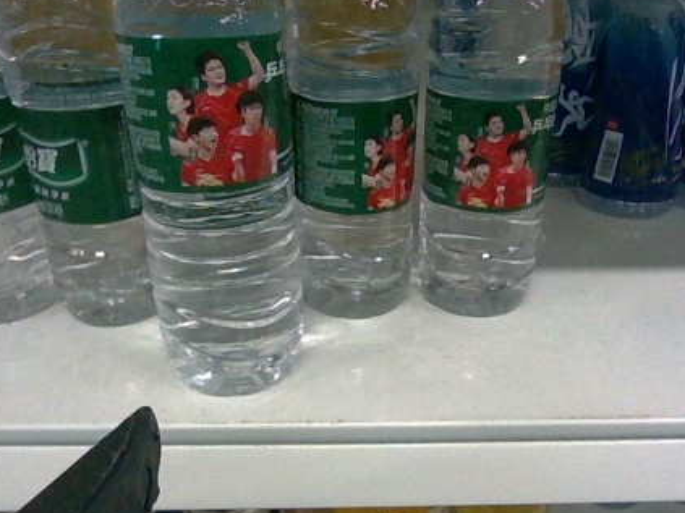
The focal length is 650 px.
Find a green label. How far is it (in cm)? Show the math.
Position in the image: (486, 151)
Edge pixels: (427, 148), (548, 156)
Size in the image = √((548 - 427)² + (156 - 148)²) = 121 px
Physical size ≈ 5.7 cm
Depth = focal length · physical size / size in the image = 650 · 5.7 / 121 = 30.6 cm
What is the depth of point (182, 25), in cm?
20.8
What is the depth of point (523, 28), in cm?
27.7
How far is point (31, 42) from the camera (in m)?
0.264
